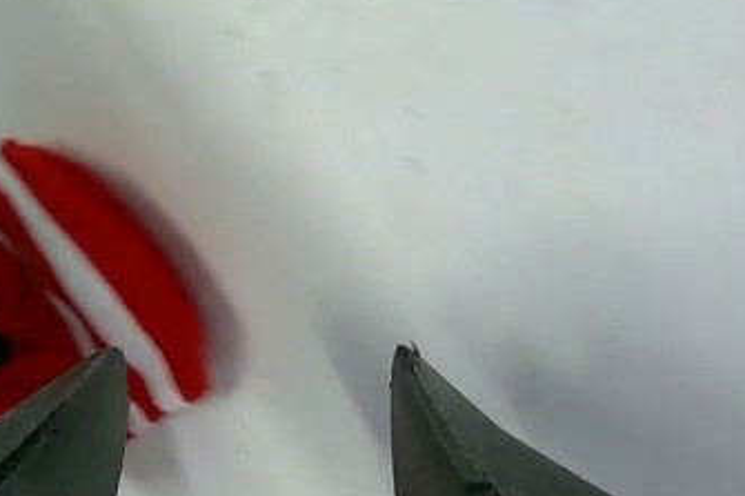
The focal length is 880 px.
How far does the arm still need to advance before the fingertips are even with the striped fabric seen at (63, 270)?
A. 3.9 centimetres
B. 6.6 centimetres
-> B
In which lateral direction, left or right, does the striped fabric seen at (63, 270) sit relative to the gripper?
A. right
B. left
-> B
